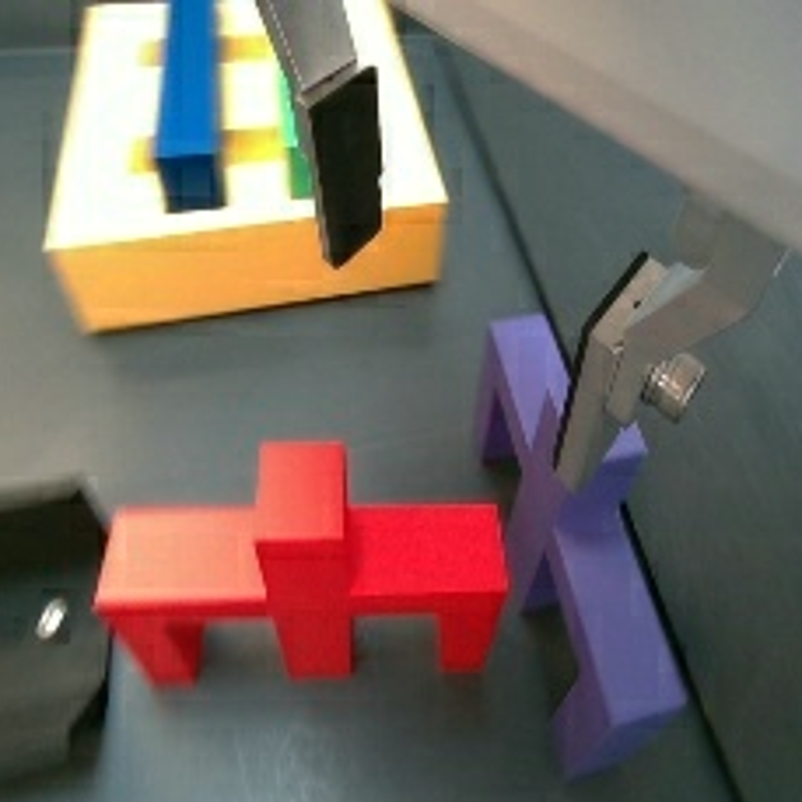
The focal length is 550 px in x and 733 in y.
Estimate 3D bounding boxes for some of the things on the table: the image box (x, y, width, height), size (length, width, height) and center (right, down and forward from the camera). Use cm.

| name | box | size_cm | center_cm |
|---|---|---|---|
| red plastic block | [95, 441, 413, 245] | [15.4, 3.2, 10.0] | [-3.6, 6.2, 22.6] |
| purple plastic block | [476, 315, 210, 462] | [15.4, 3.4, 10.0] | [7.4, 4.6, 24.7] |

